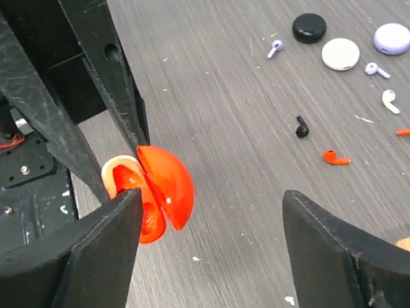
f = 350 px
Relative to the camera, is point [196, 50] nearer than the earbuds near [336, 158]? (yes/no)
no

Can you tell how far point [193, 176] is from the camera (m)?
It's 0.429 meters away.

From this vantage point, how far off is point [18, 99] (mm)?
Roughly 169 millimeters from the viewpoint.

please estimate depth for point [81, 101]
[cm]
22.2 centimeters from the camera.

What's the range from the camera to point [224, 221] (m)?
Looks like 0.399 meters.

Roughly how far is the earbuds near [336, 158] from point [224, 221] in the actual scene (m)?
roughly 0.154 meters

